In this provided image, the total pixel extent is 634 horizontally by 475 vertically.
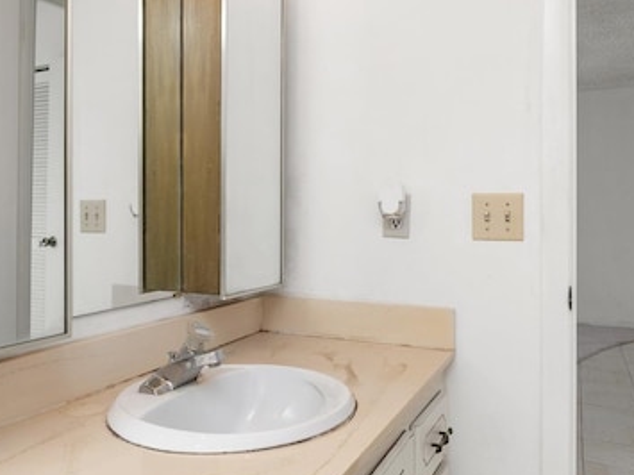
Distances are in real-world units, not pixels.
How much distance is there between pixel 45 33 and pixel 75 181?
0.30 meters

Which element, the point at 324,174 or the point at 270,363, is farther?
the point at 324,174

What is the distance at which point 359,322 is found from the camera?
1.69 meters

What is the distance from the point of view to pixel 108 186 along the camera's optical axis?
4.17 ft

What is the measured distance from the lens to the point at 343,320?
5.62 feet

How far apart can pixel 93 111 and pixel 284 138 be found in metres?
0.68

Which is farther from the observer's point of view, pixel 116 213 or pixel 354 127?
pixel 354 127

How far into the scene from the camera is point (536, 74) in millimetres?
1508

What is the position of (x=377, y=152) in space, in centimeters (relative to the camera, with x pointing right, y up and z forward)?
(17, 24, 167)

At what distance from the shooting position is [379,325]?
5.47 ft

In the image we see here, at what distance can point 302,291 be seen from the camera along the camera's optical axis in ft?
5.82

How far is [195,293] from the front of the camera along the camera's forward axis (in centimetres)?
147

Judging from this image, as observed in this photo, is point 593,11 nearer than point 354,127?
No

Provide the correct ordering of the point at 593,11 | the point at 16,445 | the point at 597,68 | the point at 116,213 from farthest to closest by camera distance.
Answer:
1. the point at 597,68
2. the point at 593,11
3. the point at 116,213
4. the point at 16,445

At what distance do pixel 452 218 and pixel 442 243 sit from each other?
7cm

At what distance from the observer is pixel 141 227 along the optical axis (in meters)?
1.38

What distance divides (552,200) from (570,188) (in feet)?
0.17

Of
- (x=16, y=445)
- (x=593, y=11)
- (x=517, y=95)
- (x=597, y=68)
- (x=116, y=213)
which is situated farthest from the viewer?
(x=597, y=68)

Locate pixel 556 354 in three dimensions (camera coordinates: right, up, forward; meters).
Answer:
(0.59, -0.29, 1.52)

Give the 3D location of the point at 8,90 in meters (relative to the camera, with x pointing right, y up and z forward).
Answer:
(-0.52, 0.25, 0.95)

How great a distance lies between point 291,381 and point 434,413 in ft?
1.19

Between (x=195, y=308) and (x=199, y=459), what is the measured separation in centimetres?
71

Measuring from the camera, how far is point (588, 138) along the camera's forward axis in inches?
249
